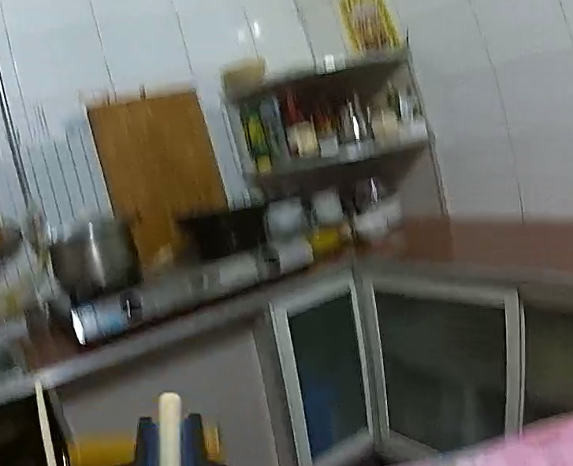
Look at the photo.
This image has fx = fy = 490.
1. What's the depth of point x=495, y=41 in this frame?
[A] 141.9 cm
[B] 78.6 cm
A
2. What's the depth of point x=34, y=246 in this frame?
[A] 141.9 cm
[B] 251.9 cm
A
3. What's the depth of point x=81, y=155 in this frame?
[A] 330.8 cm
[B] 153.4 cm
B
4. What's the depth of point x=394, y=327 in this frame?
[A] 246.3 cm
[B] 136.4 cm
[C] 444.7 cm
B
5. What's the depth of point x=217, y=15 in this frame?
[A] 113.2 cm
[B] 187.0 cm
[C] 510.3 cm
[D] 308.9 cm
B
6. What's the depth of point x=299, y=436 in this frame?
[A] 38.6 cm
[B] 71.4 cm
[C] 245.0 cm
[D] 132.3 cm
D
